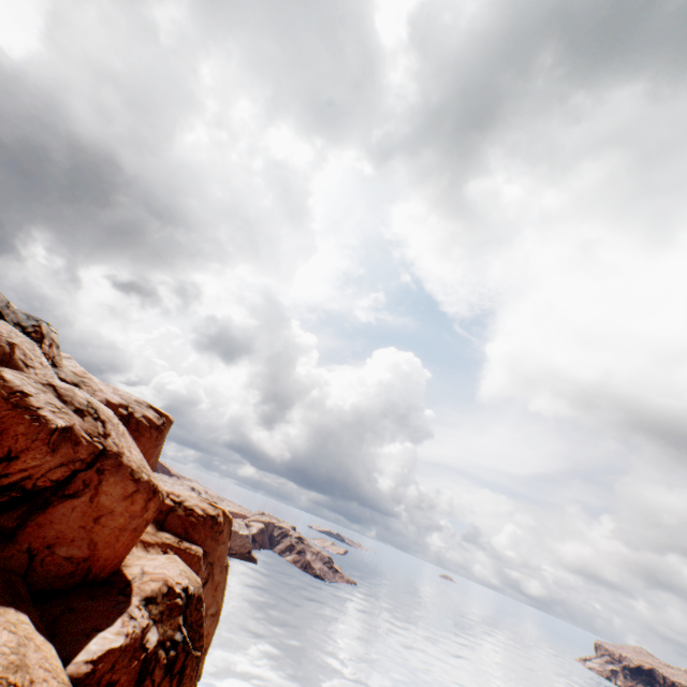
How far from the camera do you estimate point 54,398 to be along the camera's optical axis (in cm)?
2588

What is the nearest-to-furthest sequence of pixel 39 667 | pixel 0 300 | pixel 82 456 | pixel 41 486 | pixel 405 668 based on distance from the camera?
pixel 39 667
pixel 41 486
pixel 82 456
pixel 0 300
pixel 405 668

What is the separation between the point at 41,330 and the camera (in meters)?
30.0

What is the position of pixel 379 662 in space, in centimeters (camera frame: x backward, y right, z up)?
(-7319, 766, -6804)

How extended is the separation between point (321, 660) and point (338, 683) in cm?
662

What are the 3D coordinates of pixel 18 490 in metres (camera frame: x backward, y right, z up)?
(-22.05, -20.84, -9.40)

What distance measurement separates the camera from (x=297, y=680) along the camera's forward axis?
54438mm

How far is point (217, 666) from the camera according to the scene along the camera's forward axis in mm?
49906

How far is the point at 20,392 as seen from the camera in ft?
76.8

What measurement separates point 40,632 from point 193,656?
13134 mm

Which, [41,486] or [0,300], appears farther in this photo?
[0,300]

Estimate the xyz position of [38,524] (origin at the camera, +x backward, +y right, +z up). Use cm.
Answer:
(-2375, -2112, -1251)

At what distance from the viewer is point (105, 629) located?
22.0 m

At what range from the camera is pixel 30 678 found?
52.2ft

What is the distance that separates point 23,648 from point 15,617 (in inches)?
69.1

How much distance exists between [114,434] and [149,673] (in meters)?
17.0

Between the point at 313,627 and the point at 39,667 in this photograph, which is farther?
the point at 313,627

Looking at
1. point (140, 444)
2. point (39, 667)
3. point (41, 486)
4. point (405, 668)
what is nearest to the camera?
point (39, 667)

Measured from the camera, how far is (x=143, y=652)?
75.8 ft

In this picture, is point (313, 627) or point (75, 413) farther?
point (313, 627)

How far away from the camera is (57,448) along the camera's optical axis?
935 inches

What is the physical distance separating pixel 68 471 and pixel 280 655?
5834cm

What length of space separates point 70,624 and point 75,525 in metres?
6.02
